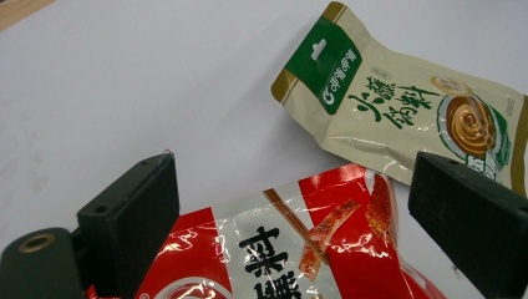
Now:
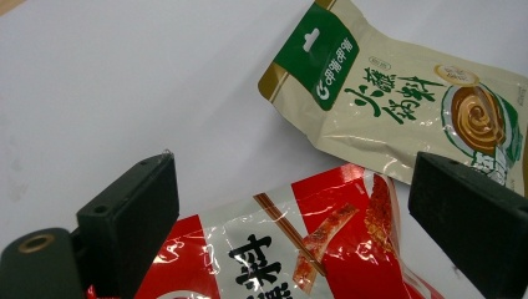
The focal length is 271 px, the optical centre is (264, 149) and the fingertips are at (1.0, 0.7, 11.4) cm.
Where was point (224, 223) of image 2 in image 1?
[235, 216]
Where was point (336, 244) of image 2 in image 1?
[340, 236]
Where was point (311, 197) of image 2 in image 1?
[317, 193]
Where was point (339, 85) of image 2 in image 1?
[343, 91]
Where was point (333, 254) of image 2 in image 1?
[336, 245]
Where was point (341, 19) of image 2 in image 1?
[346, 31]
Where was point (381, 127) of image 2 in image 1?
[382, 131]
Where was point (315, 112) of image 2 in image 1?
[321, 116]
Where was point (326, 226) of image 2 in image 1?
[331, 219]
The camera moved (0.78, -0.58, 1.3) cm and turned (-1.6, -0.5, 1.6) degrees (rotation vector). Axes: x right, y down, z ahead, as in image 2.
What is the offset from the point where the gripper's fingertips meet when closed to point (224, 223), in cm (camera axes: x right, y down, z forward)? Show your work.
Match in image 1: (235, 216)
Lens distortion: small
Without the rotation = (235, 216) rotated by (1.6, 0.5, -1.6) degrees = (239, 209)
Parallax in x = 239 − 224 = 15 px
Pixels from centre = 239 − 264 = -25 px
Depth = (focal length × move right − pixels from centre × move ahead) / parallax = (271 × 0.78 − (-25) × 1.3) / 15 = (211.38 − (-32.5)) / 15 = 243.88 / 15 = 16.3 cm
Right of the camera = (x − centre x) × depth / focal length = (224 − 264) × 16.3 / 271 = -2.4 cm
Down from the camera = (y − centre y) × depth / focal length = (223 − 149) × 16.3 / 271 = 4.5 cm
Offset = (right, down, depth) − fingertips = (-2.4, 4.5, 16.3) − (1.0, 0.7, 11.4) = (-3.4, 3.8, 4.9) cm
Between the fingers? no
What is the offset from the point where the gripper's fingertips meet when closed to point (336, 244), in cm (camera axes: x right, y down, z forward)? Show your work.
Match in image 1: (340, 236)
Lens distortion: small
Without the rotation = (340, 236) rotated by (1.6, 0.5, -1.6) degrees = (344, 226)
Parallax in y = 226 − 244 = -18 px
Pixels from centre = 226 − 149 = 77 px
Depth = (focal length × move down − pixels from centre × move ahead) / parallax = (271 × (-0.58) − 77 × 1.3) / (-18) = (-157.18 − 100.1) / (-18) = -257.28 / (-18) = 14.3 cm
Right of the camera = (x − centre x) × depth / focal length = (336 − 264) × 14.3 / 271 = 3.8 cm
Down from the camera = (y − centre y) × depth / focal length = (244 − 149) × 14.3 / 271 = 5.0 cm
Offset = (right, down, depth) − fingertips = (3.8, 5.0, 14.3) − (1.0, 0.7, 11.4) = (2.8, 4.3, 2.9) cm
Between the fingers? no
